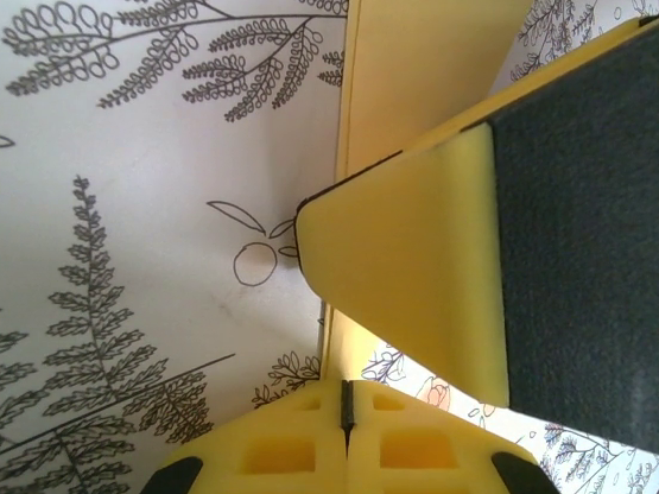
### how far away is the surface at (108, 454) from the surface at (81, 89)
Roughly is fine. Don't use digits.
fifty-three millimetres

### Would the surface at (81, 89) be more than 30 millimetres from the camera in this shot? (Y/N)
Y

### Find the distance between the surface at (187, 163) and the camera. Roughly is fine. Don't use digits.
seventy-two millimetres

### Measure the surface at (305, 430) to the surface at (600, 263), straight line. Roughly is fine. Don't use digits.
forty-eight millimetres

### If you stretched a string from the surface at (618, 485) straight to the surface at (187, 163), how long would it be? Roughly is fine. Don't use digits.
two hundred forty-nine millimetres

### Which is nearer to us in this shot, the surface at (600, 263) or the surface at (305, 430)?
the surface at (600, 263)

### how about the surface at (232, 415), is it farther than 40 millimetres from the camera
(Y/N)
Y

